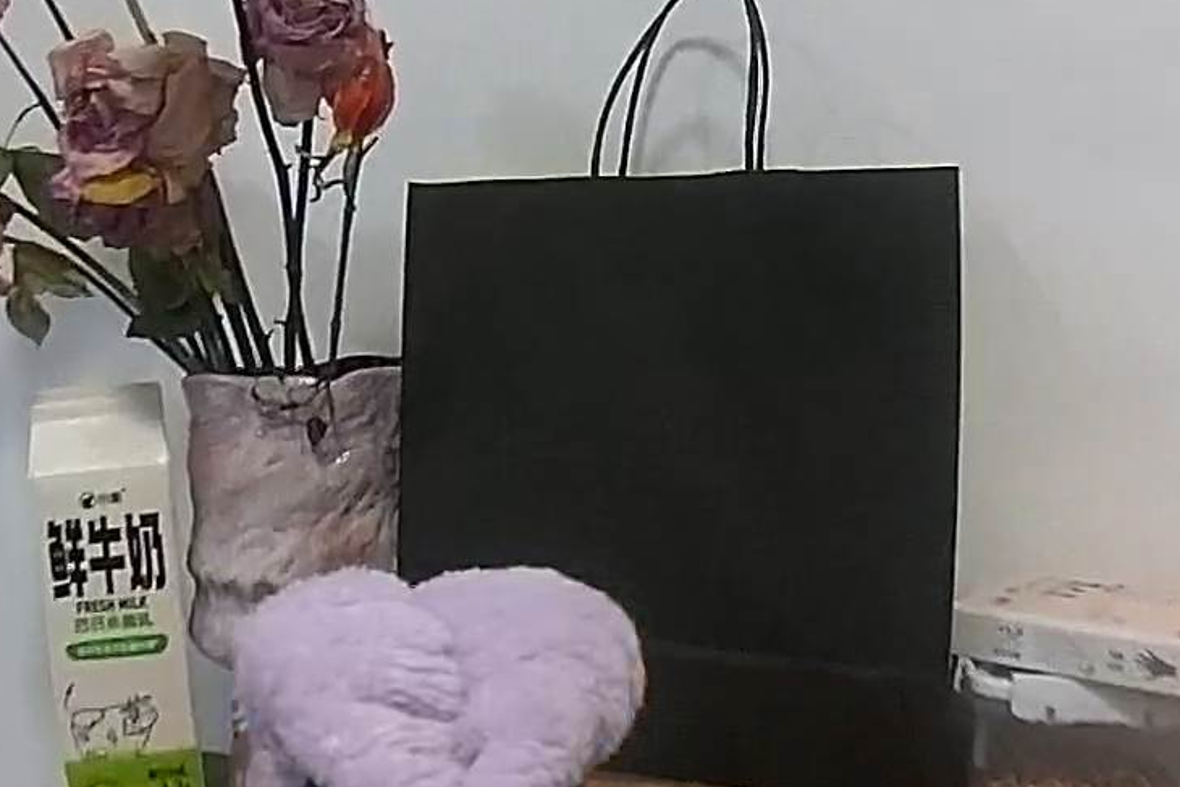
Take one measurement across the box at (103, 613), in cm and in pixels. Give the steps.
Actual span: about 7.0 cm
Edge pixels: (47, 620), (183, 605)
Span in pixels = sqrt((183 - 47)^2 + (620 - 605)^2) = 137 px
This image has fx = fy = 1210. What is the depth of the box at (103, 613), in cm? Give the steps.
Distance = focal length * actual span / span in pixels = 1210 * 7.0 / 137 = 61.8 cm
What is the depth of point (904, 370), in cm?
44.1
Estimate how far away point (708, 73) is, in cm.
56.9
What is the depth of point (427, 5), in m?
0.63
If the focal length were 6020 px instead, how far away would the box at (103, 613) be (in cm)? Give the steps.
Distance = focal length * actual span / span in pixels = 6020 * 7.0 / 137 = 307.6 cm
